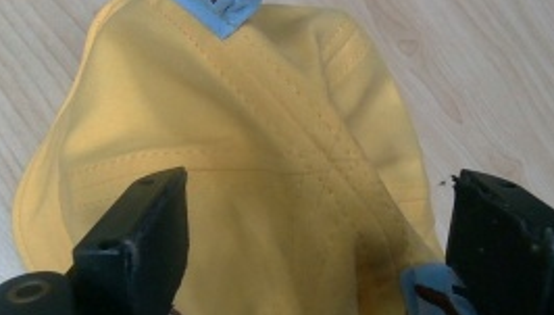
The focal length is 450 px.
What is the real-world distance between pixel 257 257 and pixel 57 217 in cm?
10.5

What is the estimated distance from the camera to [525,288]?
0.236ft

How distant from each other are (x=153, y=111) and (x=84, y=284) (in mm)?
81

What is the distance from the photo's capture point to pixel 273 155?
110 millimetres

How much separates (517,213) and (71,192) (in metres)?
0.128

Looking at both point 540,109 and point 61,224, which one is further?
point 540,109

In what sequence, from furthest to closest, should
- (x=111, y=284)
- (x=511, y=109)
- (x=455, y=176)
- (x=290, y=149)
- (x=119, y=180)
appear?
(x=511, y=109) → (x=455, y=176) → (x=119, y=180) → (x=290, y=149) → (x=111, y=284)

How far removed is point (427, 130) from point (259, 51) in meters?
0.193

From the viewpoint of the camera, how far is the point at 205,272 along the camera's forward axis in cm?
12.3

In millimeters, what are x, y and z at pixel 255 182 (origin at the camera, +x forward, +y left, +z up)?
(123, 6, -7)

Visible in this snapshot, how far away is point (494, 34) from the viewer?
0.313m

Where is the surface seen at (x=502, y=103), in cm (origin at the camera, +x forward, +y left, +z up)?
(30.4, -15.0, 3.6)

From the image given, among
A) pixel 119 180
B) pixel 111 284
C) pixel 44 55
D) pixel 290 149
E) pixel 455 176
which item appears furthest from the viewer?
pixel 455 176

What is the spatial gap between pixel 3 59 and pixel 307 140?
0.179m

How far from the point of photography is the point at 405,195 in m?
0.162

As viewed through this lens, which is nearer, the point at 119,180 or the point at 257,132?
the point at 257,132

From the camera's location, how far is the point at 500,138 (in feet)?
0.975

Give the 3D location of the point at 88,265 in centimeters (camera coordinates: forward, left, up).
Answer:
(6.8, 2.9, -1.7)

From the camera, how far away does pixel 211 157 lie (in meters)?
0.131

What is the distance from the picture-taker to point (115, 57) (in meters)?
0.150

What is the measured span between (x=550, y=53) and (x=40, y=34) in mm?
328

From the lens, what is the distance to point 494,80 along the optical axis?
0.305 m

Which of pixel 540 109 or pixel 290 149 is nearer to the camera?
pixel 290 149
